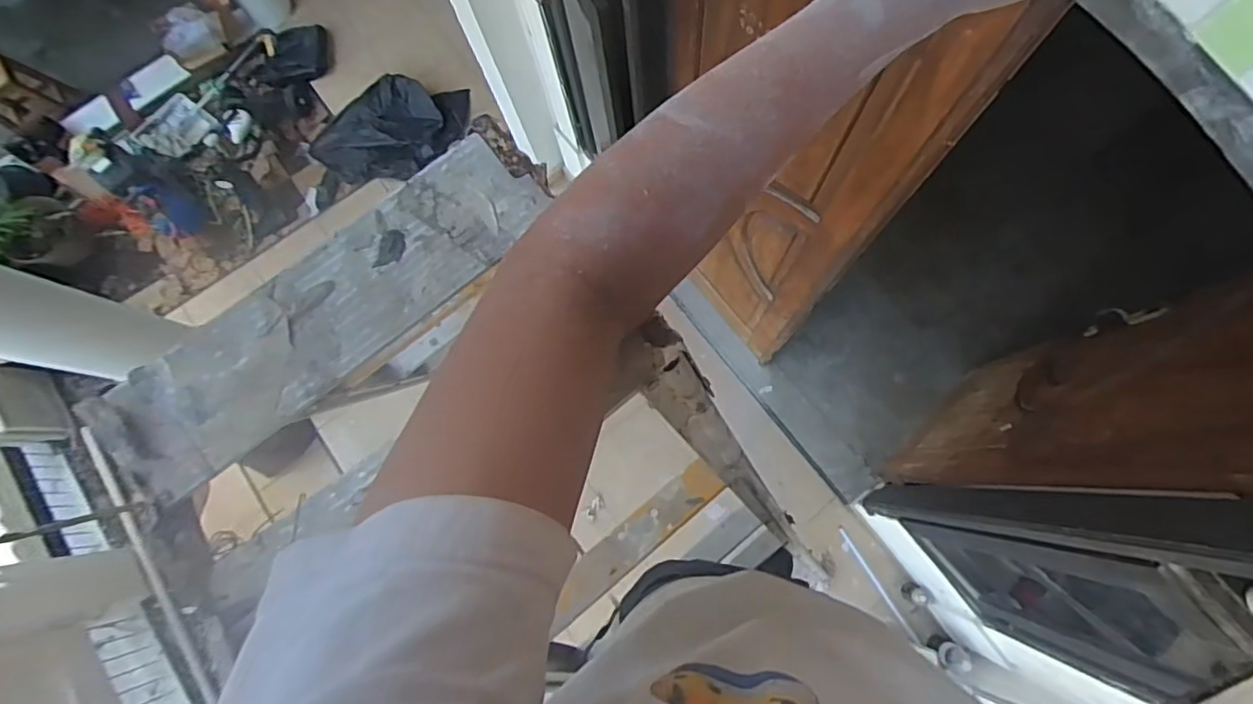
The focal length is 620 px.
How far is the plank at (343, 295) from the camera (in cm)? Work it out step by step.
Edges: (116, 462), (530, 178)
True span ≈ 29.5 cm
Apparent span = √((530 - 116)² + (462 - 178)²) = 502 px
Distance = focal length · true span / apparent span = 620 · 29.5 / 502 = 36.4 cm
